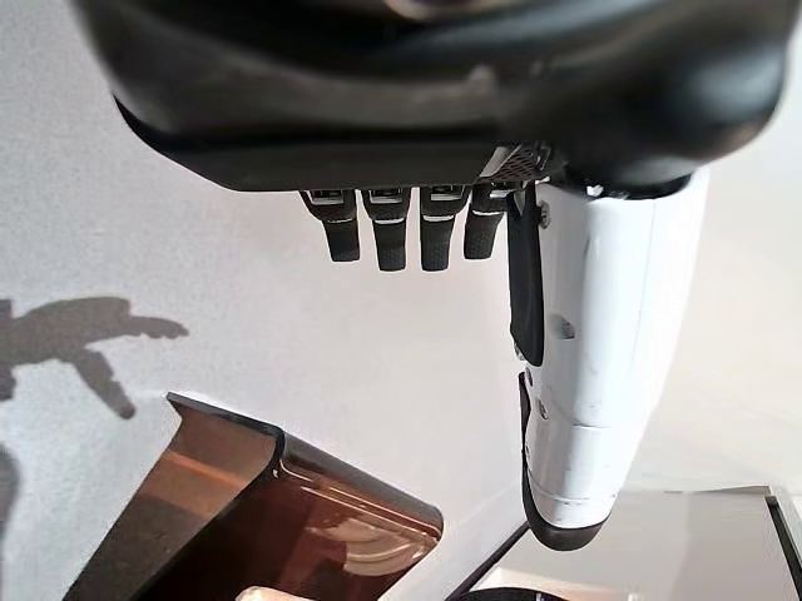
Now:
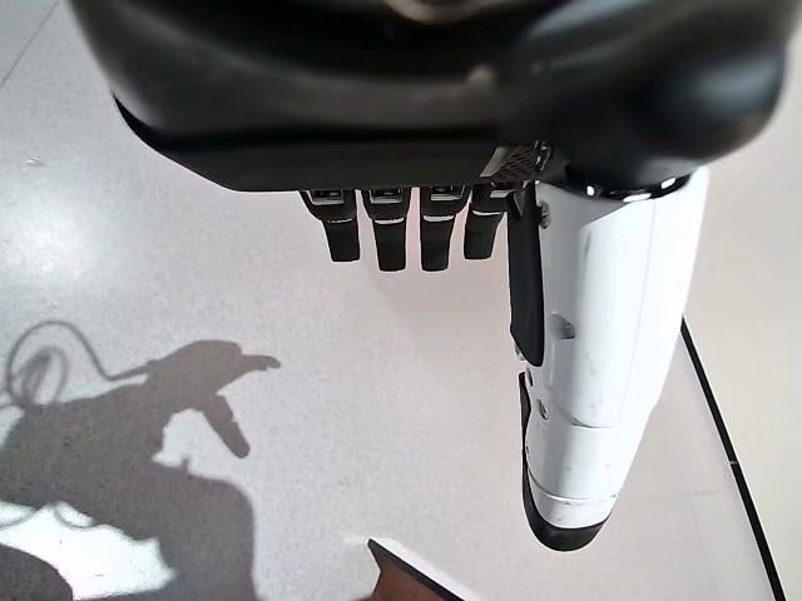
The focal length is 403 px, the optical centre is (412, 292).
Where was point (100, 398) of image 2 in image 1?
out of view
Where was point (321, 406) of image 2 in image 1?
[100, 261]
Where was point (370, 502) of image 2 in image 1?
[169, 359]
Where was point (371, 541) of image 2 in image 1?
[171, 394]
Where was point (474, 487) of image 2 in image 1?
[295, 346]
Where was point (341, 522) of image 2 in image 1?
[131, 377]
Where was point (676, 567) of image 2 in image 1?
[480, 408]
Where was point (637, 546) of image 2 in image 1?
[449, 393]
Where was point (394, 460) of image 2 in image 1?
[200, 320]
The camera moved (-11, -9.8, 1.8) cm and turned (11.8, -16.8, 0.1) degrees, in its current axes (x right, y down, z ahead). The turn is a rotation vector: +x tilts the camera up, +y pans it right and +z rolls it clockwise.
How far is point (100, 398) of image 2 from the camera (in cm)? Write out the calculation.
Same point in image 1: out of view, so can't triangulate
Estimated depth ≈ 49.5 cm
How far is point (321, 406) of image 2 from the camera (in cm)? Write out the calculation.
Same point in image 1: (100, 261)
Lens distortion: small
Corrected for the turn = (100, 261) rotated by (-11.8, 16.8, -0.1) degrees = (257, 344)
Parallax in x = 257 − 321 = -64 px
Pixels from centre = 257 − 412 = -155 px
Depth = (focal length × move right − pixels from centre × move ahead) / parallax = (403 × (-11) − (-155) × 1.8) / (-64) = (-4433 − (-279)) / (-64) = -4154 / (-64) = 64.9 cm
